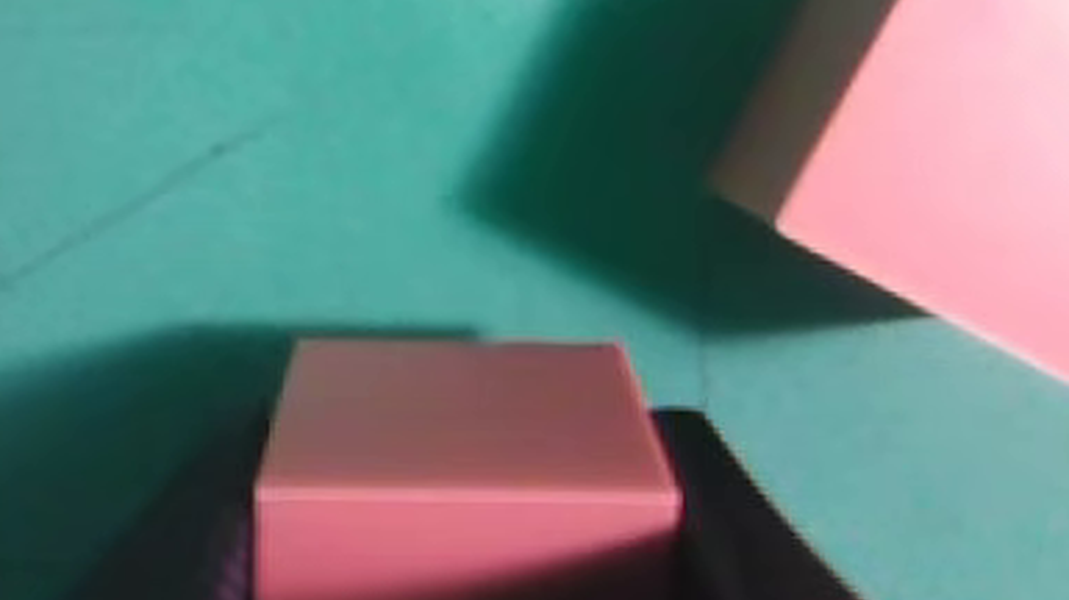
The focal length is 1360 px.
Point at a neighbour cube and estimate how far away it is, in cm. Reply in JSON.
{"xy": [467, 501], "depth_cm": 9.6}
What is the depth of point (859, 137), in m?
0.110
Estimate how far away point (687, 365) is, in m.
0.141
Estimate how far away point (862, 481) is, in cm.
14.2
